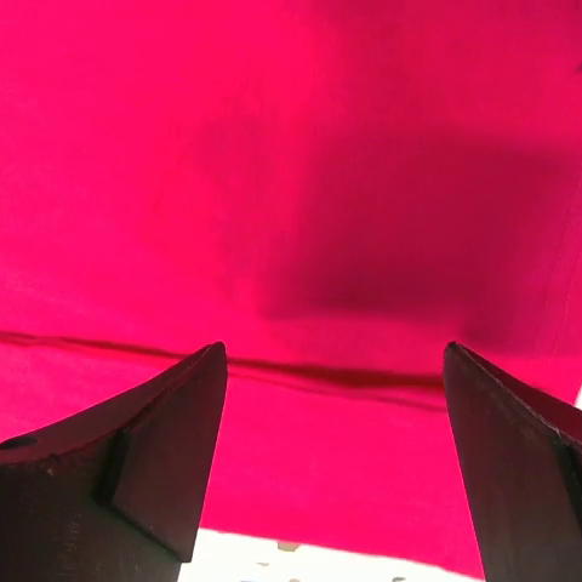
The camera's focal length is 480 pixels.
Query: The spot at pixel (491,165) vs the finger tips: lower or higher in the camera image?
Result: higher
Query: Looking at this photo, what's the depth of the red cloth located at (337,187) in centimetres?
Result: 13.5 cm
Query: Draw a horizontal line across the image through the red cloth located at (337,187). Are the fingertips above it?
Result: no
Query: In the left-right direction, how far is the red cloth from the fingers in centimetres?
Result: right 0.1 cm
